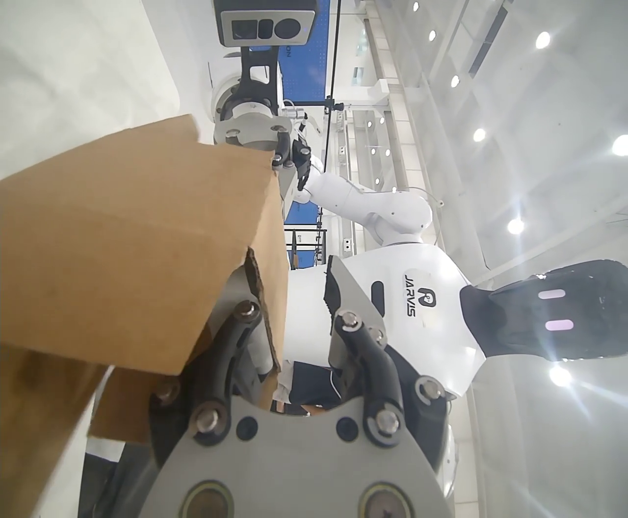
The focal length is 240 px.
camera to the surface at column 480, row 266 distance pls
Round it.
4.1 m.
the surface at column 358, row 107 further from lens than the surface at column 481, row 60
Yes.
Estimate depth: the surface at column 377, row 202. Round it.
0.6 m.
